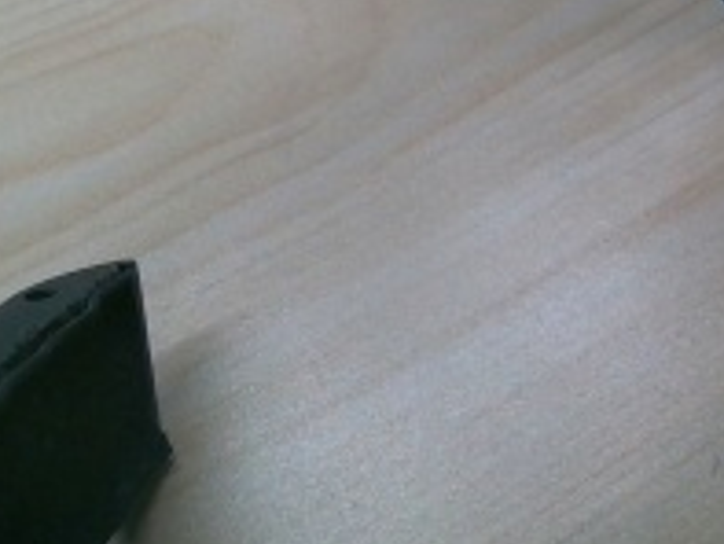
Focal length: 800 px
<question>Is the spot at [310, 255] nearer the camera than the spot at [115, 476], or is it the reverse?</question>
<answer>The spot at [115, 476].</answer>
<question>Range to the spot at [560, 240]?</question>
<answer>Around 0.110 m.</answer>
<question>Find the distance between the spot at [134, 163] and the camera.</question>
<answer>Around 0.123 m.</answer>
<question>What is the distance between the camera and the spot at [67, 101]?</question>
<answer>Around 0.129 m.</answer>
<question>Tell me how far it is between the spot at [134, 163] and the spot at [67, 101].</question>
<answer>Around 0.017 m.</answer>
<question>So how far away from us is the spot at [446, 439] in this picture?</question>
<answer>Around 0.100 m.</answer>
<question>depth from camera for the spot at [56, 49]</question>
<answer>Around 0.134 m.</answer>
